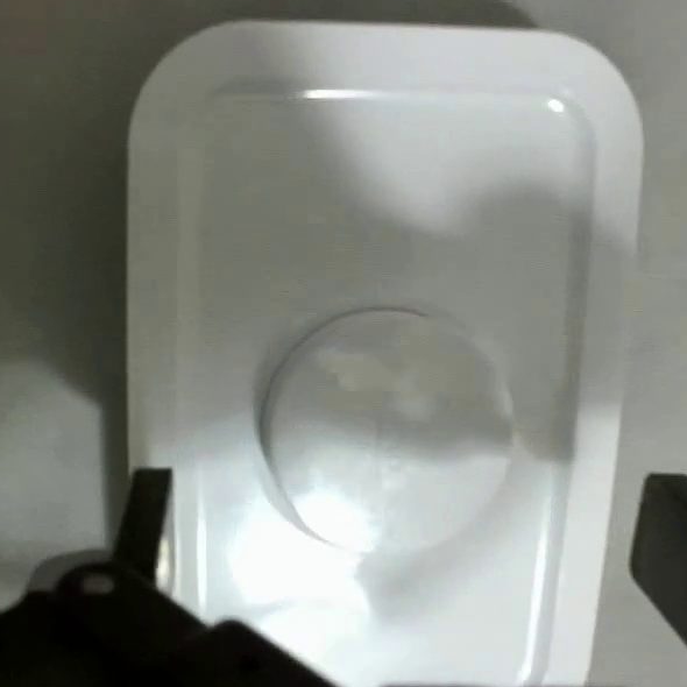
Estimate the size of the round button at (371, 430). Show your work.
True size ≈ 6.3 cm
Edges: (261, 430), (510, 430)
Size in the image = 510 - 261 = 249 px
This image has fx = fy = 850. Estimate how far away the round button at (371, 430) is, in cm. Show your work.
Distance = focal length · true size / size in the image = 850 · 6.3 / 249 = 21.5 cm
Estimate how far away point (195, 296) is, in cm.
19.9
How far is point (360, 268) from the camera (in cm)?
20.4
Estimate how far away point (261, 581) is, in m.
0.216
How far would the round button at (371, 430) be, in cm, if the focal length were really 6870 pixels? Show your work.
Distance = focal length · true size / size in the image = 6870 · 6.3 / 249 = 173.8 cm
